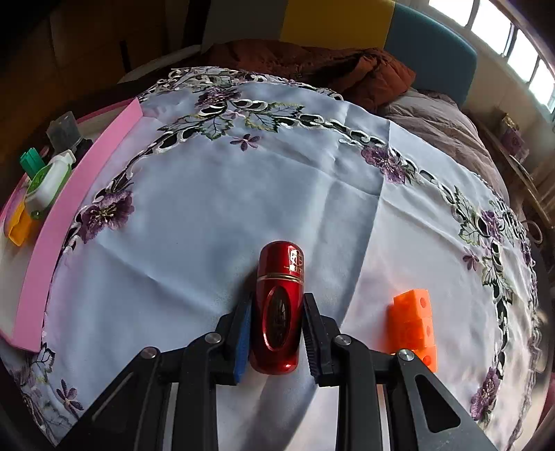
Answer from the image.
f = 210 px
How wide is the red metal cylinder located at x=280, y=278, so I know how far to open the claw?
2.4 centimetres

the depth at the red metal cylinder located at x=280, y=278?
10.5 centimetres

